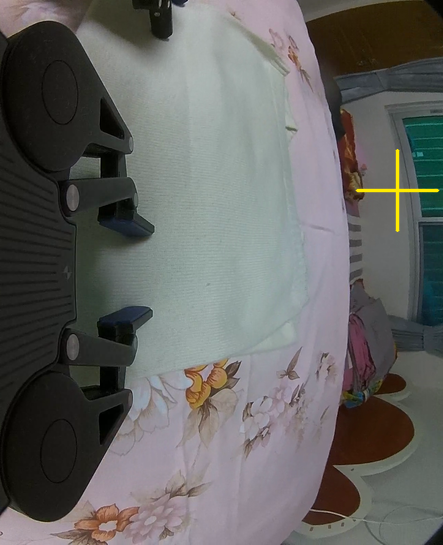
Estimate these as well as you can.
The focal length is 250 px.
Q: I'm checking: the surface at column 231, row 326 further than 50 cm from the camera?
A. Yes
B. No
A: B.
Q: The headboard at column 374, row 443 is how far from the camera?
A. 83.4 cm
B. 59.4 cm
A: A.
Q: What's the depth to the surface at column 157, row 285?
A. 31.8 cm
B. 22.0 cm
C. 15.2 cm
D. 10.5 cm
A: C.
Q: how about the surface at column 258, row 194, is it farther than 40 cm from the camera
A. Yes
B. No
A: B.
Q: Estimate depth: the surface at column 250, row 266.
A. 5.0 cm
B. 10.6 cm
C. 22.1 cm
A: C.
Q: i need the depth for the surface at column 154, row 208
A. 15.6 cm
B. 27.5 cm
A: A.
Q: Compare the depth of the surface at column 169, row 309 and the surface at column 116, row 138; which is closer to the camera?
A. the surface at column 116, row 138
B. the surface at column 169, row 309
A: A.
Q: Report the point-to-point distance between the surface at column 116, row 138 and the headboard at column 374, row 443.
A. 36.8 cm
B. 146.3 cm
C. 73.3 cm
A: B.
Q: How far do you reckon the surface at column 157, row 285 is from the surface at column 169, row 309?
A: 1.8 cm
